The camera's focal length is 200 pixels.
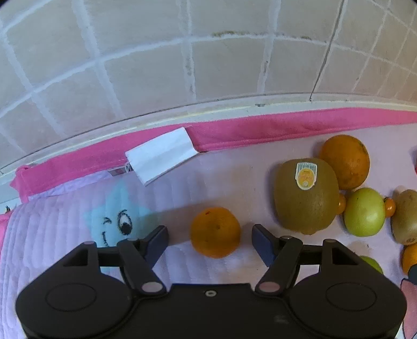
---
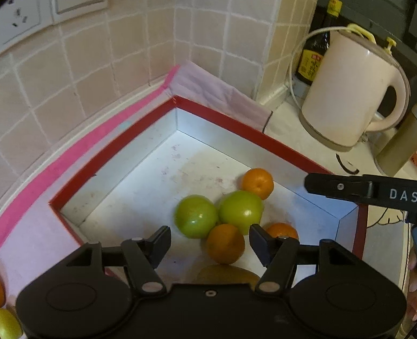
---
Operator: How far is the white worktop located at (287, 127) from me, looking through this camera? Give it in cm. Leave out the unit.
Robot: 32.7
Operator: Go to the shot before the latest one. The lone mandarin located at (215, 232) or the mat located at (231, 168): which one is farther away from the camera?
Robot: mat
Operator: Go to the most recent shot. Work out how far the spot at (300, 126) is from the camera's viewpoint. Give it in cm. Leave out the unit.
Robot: 41.3
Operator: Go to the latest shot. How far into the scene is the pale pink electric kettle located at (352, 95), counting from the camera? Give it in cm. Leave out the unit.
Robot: 28.7
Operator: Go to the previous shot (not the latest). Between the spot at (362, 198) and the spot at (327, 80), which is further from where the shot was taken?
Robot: spot at (327, 80)
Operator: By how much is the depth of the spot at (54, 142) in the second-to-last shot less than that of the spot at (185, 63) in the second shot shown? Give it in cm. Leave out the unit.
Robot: 13.5
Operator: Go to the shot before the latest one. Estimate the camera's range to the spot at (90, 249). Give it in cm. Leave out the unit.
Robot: 7.8
